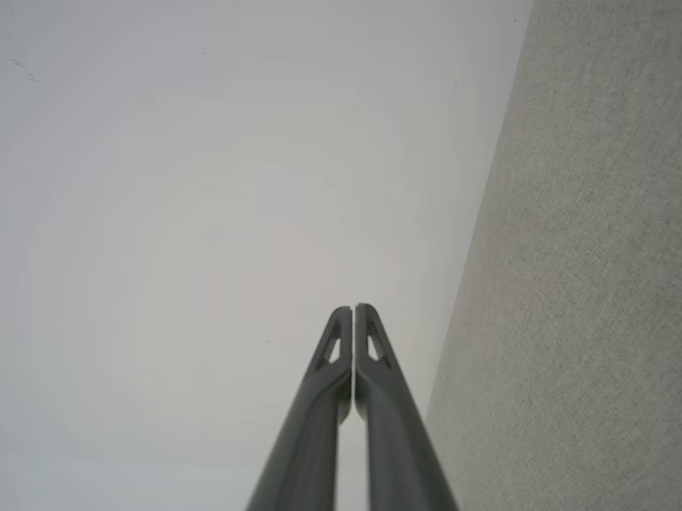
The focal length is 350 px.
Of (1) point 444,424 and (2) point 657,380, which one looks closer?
(2) point 657,380

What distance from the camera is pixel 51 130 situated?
492 mm

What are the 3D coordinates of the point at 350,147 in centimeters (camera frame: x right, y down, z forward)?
(1.5, -16.3, 53.2)

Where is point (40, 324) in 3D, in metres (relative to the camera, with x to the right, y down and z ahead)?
(-0.556, 0.128, 0.643)

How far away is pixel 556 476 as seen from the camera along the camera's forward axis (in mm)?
215

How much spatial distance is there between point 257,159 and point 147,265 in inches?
10.69

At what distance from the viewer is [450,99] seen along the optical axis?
1.651 feet

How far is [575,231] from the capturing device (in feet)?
0.68

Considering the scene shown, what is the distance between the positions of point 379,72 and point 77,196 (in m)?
0.49

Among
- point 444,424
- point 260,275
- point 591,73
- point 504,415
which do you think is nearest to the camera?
point 591,73

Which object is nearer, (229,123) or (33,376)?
(229,123)

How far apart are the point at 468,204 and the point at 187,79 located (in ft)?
1.51

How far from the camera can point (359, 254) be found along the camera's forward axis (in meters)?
0.60

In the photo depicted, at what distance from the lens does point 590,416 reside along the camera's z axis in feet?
0.62

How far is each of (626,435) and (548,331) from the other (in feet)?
0.25

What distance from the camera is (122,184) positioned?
1.756 feet

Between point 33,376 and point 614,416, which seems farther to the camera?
point 33,376

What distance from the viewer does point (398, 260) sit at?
0.61m

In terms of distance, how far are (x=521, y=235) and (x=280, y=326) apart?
1.585ft

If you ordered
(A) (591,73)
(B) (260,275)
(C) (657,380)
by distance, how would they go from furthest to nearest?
(B) (260,275)
(A) (591,73)
(C) (657,380)

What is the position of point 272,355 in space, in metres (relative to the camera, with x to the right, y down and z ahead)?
(-0.133, 0.195, 0.687)

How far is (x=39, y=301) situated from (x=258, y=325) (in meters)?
0.39

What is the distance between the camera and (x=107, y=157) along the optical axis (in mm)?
514
